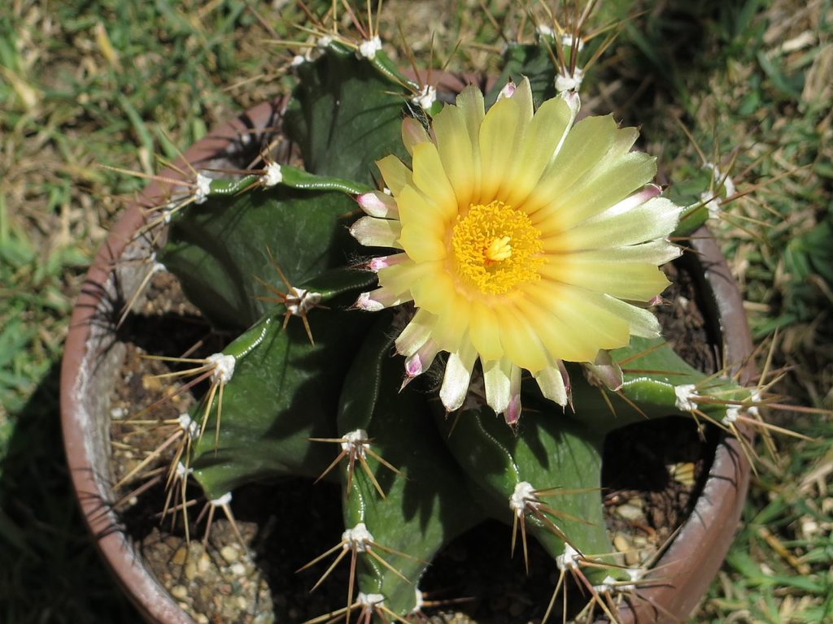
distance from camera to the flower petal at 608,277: 361 millimetres
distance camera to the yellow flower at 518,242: 377 millimetres
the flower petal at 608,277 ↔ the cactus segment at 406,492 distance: 88 millimetres
